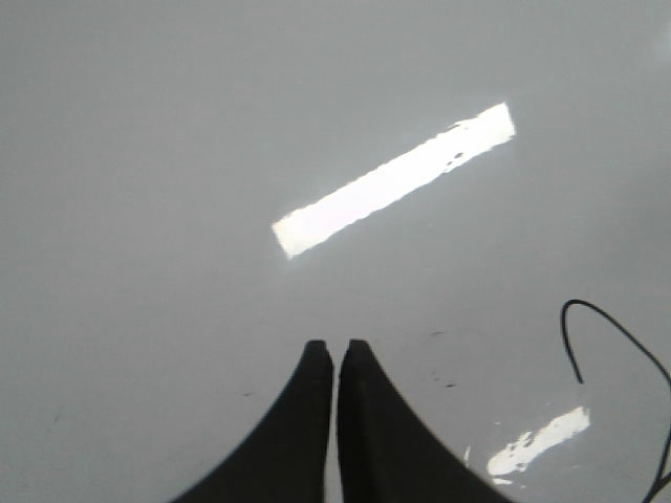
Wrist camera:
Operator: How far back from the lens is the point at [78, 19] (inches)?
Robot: Somewhere near 16.2 in.
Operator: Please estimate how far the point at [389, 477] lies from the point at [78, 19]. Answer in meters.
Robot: Close to 0.448 m.
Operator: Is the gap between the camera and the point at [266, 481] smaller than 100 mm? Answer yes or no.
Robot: yes
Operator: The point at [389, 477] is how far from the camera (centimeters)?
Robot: Roughly 6.6 cm from the viewpoint.
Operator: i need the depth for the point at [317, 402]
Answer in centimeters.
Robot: Roughly 8.6 cm from the viewpoint.
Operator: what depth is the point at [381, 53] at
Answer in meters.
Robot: The camera is 0.383 m from the point at [381, 53].
